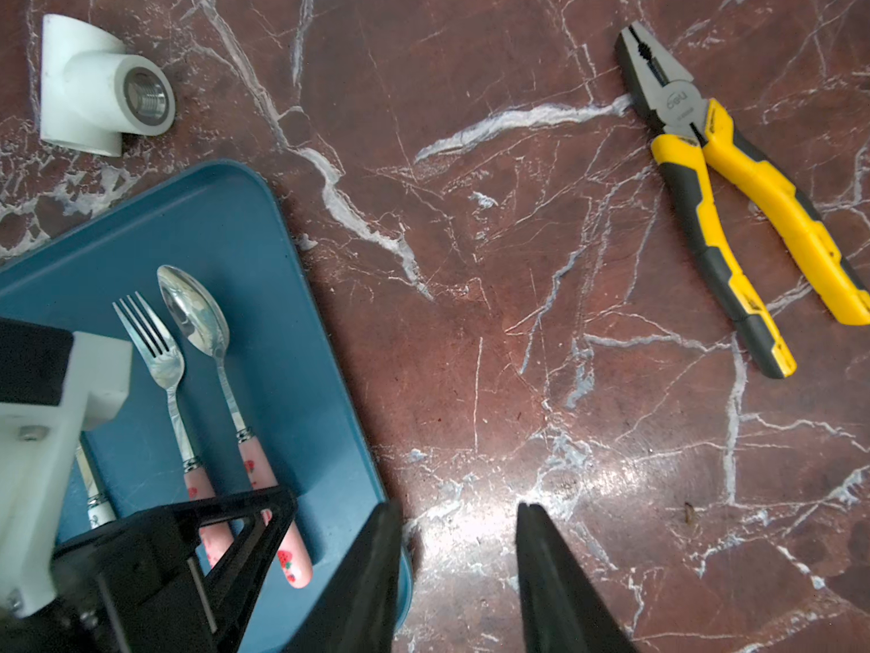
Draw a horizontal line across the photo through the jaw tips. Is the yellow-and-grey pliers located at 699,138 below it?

No.

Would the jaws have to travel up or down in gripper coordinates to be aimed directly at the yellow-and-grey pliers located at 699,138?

Up.

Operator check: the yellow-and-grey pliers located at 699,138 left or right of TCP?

Right.

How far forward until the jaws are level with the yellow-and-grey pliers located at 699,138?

14 cm.

